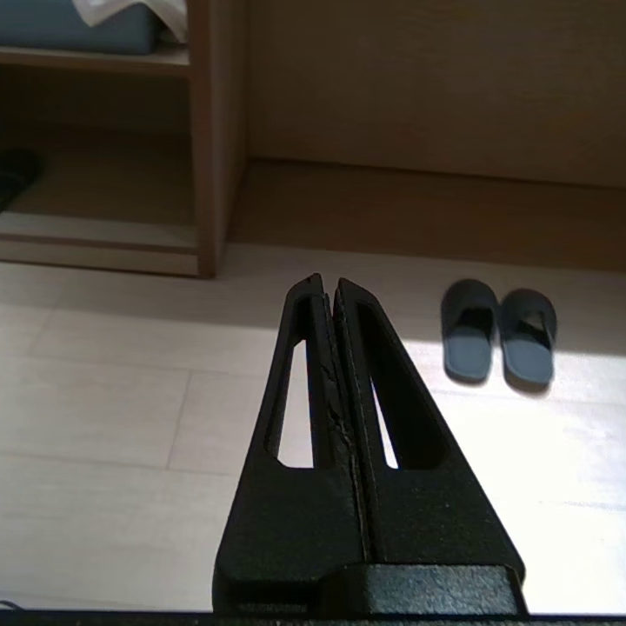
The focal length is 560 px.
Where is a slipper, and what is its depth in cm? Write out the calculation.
Position in the image: (471, 298)
Opposite edges: (442, 329), (493, 332)
Apparent span = √((493 − 442)² + (332 − 329)²) = 51 px
Real span ≈ 9.5 cm
Depth = focal length × real span / apparent span = 560 × 9.5 / 51 = 104.3 cm
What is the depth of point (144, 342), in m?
1.030
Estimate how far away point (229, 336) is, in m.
1.052
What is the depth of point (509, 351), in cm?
102.9
